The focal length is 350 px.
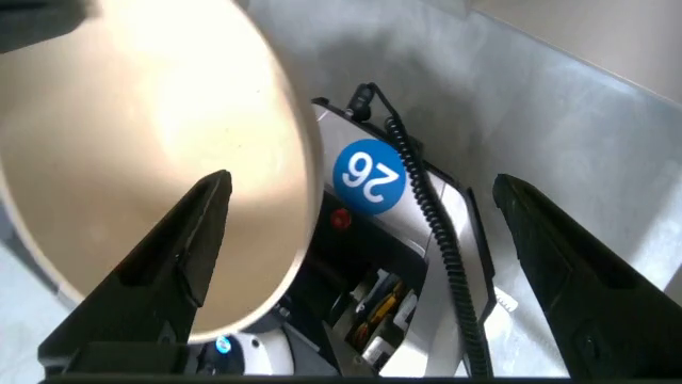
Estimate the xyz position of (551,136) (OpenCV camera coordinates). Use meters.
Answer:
(0.342, -0.090, 0.559)

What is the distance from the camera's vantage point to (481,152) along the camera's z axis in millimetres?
605

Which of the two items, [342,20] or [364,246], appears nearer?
[364,246]

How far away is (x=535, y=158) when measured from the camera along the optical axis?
574mm

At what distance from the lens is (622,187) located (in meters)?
0.535

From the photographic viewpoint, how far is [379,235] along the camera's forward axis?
452mm

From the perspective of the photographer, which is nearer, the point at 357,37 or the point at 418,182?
the point at 418,182

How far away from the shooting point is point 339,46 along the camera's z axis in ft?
2.173

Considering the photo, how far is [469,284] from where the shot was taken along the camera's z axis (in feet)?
1.383

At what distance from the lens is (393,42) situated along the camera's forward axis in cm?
62.4

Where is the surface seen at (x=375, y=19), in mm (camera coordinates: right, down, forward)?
(66, -311, 628)

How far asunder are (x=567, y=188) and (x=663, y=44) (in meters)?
0.272

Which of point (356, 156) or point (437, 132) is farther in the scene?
point (437, 132)

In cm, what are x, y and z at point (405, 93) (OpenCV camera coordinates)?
(12.1, -17.9, 63.5)

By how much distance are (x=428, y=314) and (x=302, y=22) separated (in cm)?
57.3

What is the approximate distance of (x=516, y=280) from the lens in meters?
0.621

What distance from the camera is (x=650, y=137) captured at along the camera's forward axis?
50.8cm

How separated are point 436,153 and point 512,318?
0.333 metres

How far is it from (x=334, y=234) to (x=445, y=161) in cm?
27.7

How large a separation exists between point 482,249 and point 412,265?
0.283 ft

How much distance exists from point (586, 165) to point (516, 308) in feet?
0.901
